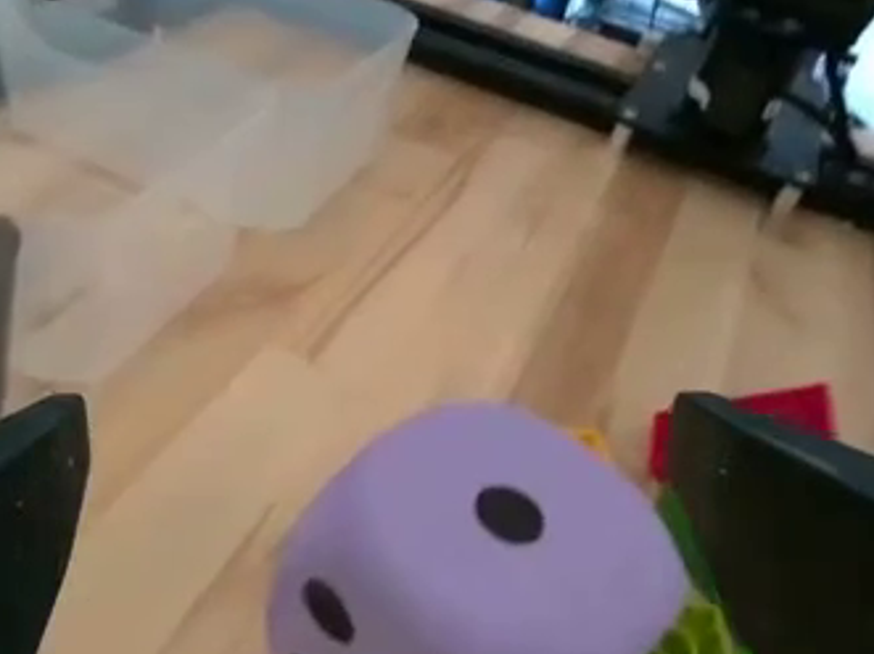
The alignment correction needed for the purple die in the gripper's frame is 2.4 centimetres right and 7.0 centimetres down.
